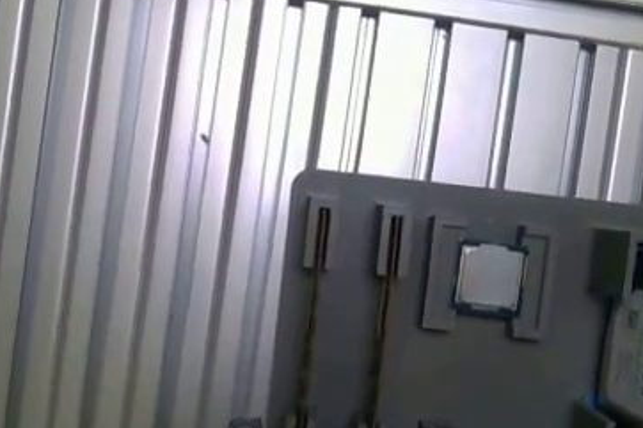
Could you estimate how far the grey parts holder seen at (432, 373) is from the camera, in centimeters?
36.5 cm, roughly.
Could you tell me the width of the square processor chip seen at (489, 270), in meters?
It's about 0.034 m across.
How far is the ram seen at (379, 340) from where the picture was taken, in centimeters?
Roughly 36.2 cm.
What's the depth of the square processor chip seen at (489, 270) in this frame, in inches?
Roughly 13.9 in from the viewpoint.
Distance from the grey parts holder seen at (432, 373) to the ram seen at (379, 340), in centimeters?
The distance is about 3.4 cm.
